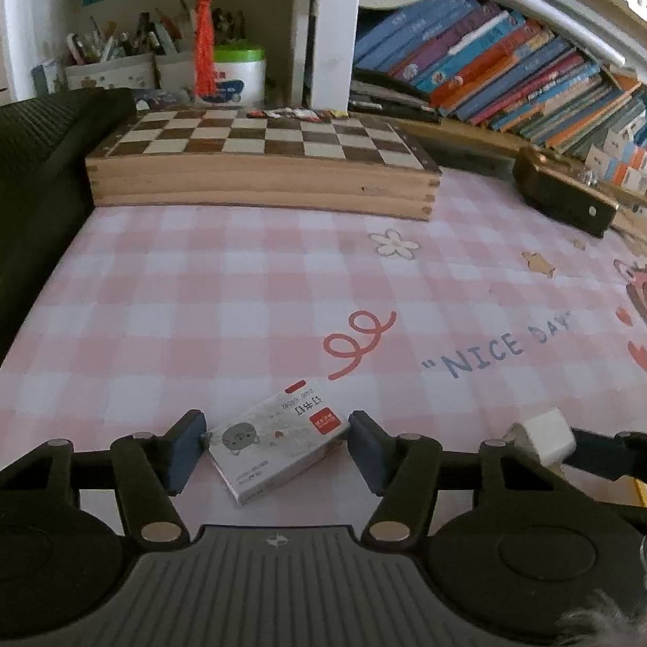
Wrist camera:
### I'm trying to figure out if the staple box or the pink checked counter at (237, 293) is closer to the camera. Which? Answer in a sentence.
That would be the staple box.

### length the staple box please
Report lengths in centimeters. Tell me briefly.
5.2 cm.

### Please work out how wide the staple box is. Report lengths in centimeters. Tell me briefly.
Probably around 3.2 cm.

